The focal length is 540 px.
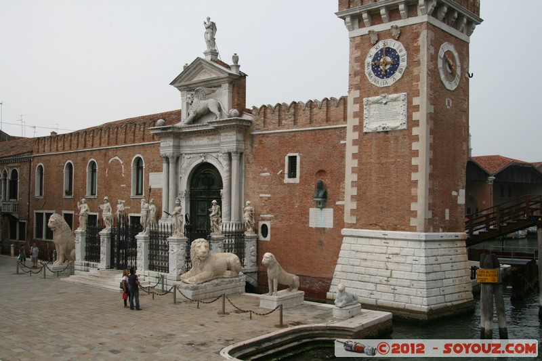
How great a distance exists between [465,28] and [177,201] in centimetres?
1094

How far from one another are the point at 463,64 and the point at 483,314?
8.34m

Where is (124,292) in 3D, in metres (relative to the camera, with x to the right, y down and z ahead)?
(-3.94, 3.03, 14.66)

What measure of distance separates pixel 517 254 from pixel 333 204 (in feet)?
33.4

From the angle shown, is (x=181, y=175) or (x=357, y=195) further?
(x=181, y=175)

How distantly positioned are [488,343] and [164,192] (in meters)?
14.4

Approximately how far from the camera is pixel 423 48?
51.1ft

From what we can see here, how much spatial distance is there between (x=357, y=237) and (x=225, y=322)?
5.34 m

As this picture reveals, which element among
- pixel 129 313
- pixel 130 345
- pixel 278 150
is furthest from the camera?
pixel 278 150

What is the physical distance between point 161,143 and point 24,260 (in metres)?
8.77

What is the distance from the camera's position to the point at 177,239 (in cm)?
1739

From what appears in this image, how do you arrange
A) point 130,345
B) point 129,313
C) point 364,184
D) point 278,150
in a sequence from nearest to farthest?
point 130,345 < point 129,313 < point 364,184 < point 278,150

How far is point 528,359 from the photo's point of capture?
11.8 metres

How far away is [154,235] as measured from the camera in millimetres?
19078

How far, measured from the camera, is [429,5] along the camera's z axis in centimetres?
1552

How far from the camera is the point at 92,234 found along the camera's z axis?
21.7m

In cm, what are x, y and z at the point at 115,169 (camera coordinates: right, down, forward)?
(-743, -52, 2598)

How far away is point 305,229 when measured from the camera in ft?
61.8

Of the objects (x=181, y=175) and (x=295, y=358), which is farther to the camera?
(x=181, y=175)

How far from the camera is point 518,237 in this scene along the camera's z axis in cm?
4328

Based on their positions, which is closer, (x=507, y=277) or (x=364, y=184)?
(x=364, y=184)

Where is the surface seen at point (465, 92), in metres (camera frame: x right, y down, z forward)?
(6.29, -2.85, 17.56)

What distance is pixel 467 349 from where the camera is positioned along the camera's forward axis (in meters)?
12.6
